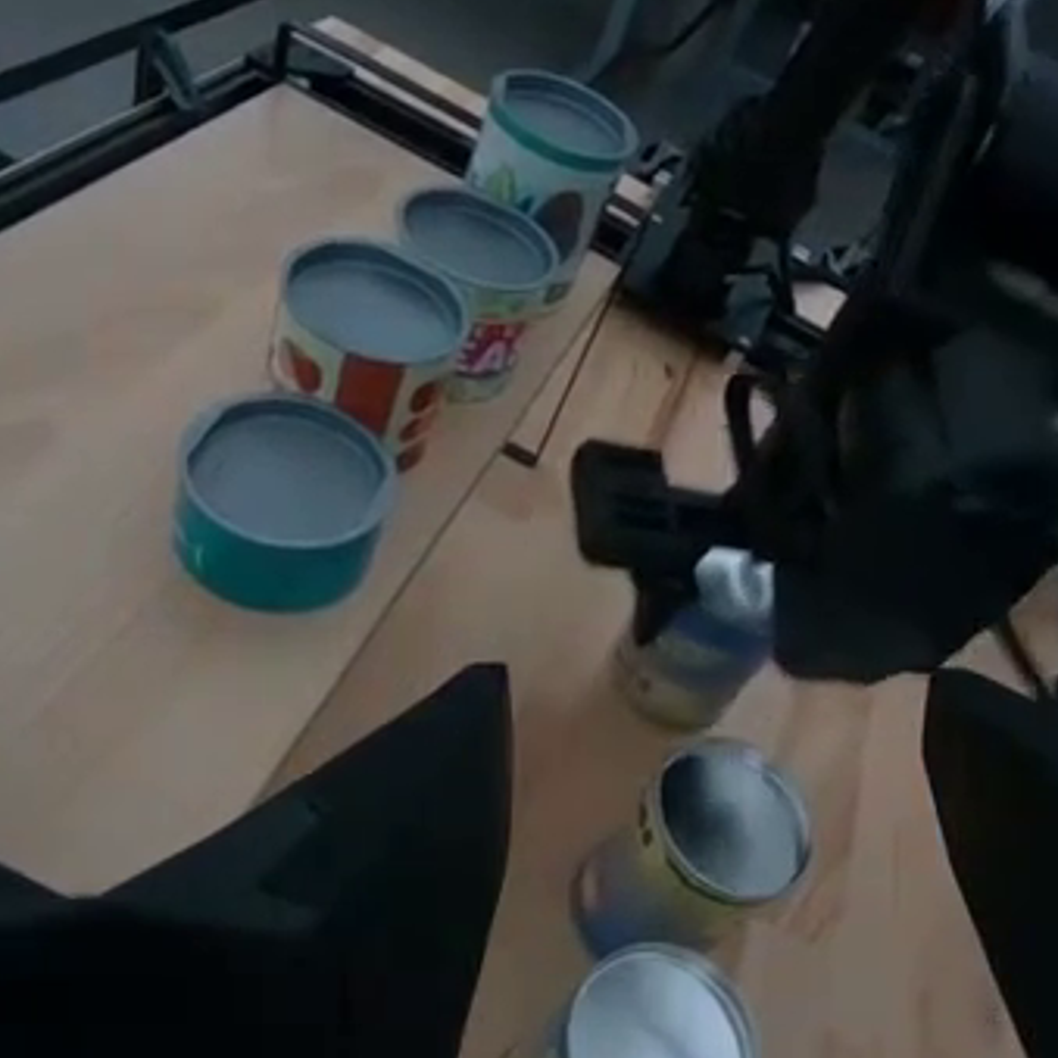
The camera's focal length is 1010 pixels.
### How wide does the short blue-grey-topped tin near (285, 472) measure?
approx. 61 mm

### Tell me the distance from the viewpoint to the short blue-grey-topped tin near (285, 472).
approx. 316 mm

